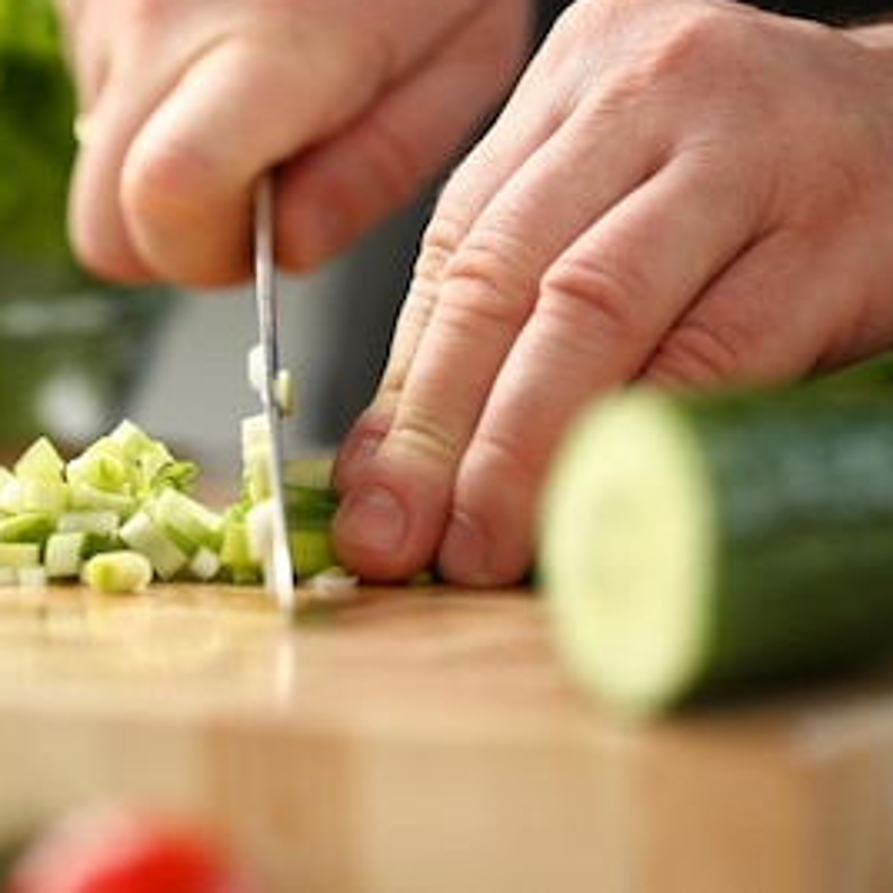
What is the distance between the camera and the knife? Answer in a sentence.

From the look of it, the knife is 31.7 inches from the camera.

